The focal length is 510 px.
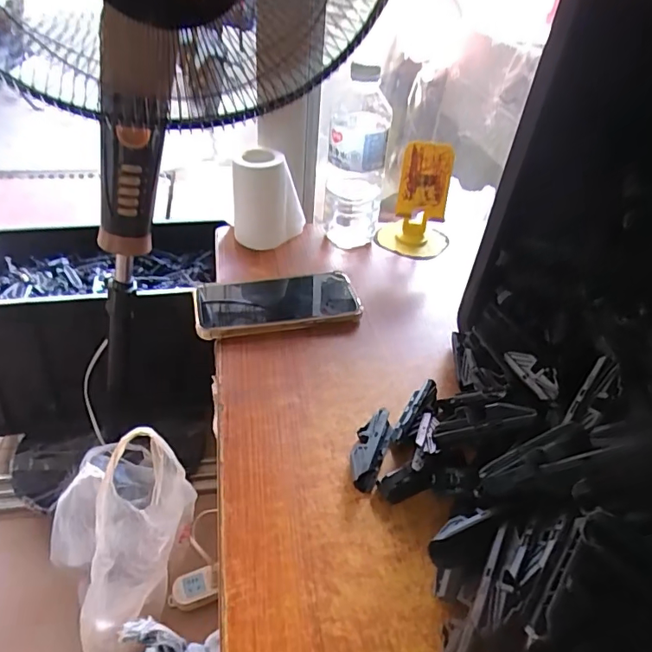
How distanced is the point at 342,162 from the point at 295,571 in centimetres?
43.7

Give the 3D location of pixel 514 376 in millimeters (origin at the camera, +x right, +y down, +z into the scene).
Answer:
(153, 41, 415)

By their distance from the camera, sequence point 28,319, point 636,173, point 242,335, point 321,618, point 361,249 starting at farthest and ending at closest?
1. point 28,319
2. point 361,249
3. point 242,335
4. point 636,173
5. point 321,618

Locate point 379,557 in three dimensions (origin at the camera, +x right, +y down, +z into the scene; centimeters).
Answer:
(3.6, 15.4, 34.1)

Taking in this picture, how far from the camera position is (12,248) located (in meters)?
1.193

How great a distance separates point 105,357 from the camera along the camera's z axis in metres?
1.009

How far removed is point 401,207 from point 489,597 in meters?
0.453

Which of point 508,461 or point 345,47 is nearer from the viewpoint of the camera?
point 508,461

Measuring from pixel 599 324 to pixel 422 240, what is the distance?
0.328 metres

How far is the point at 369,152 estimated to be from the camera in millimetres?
582

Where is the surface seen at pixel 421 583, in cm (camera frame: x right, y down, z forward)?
(6.1, 16.5, 32.9)

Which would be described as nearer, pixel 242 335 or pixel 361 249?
pixel 242 335

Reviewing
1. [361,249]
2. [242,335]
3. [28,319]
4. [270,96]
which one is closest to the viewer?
[242,335]

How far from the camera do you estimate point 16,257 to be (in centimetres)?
120.4

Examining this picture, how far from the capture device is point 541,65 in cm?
37.3

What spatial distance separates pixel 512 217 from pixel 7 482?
39.80 inches

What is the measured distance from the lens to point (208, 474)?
103.8cm

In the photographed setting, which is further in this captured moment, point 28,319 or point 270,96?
point 28,319

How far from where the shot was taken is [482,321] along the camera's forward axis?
509mm

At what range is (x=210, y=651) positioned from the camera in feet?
1.373

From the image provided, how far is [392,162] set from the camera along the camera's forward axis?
747 mm

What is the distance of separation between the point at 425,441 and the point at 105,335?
77.7cm

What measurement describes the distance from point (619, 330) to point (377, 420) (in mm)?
188
